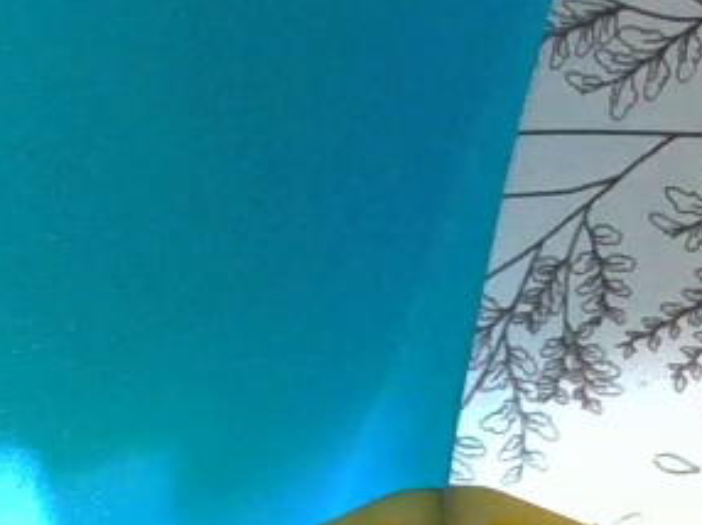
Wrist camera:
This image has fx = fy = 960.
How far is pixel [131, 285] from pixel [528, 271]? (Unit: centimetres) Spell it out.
Five centimetres.
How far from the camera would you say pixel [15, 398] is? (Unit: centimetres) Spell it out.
Thirteen centimetres.
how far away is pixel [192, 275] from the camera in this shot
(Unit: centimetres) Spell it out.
Twelve centimetres.
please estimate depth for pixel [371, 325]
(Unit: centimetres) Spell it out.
Twelve centimetres.
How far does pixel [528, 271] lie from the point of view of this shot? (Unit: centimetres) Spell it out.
Twelve centimetres.
